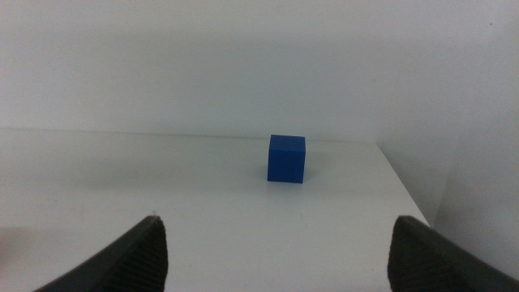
Is the blue cube less than 9 inches away from the gripper tips or not?
(A) Yes
(B) No
Answer: (B) No
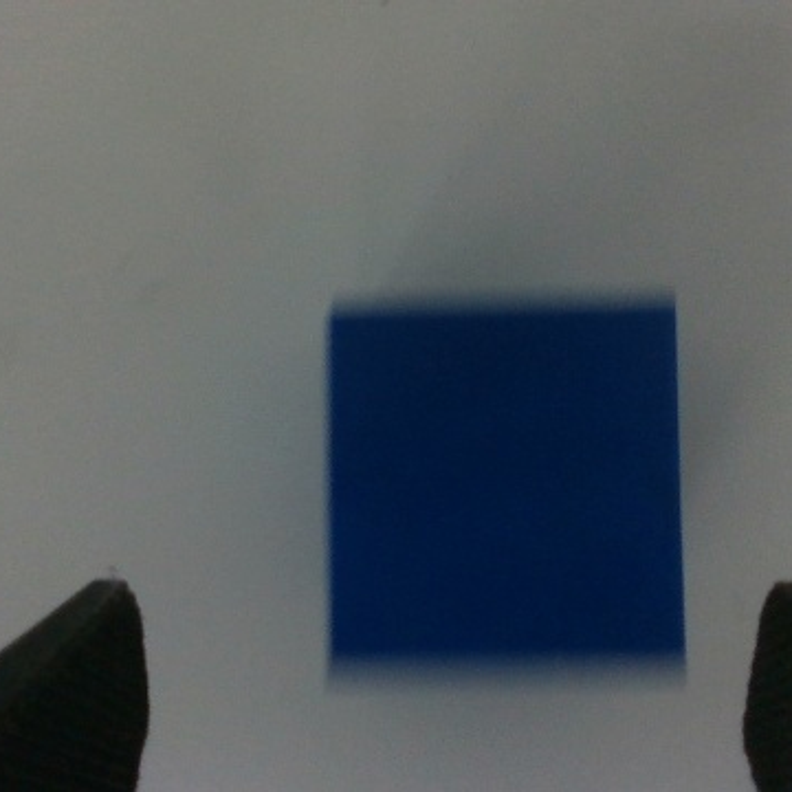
Is the cube less than 0.59 inches away from the gripper tips or not?
(A) Yes
(B) No
Answer: (B) No
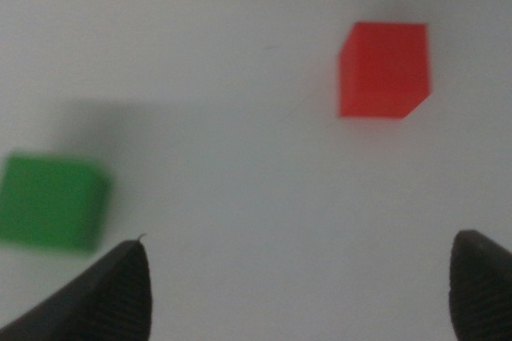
Is the green cube less than 4.3 inches away from the gripper tips or not?
(A) No
(B) Yes
Answer: (A) No
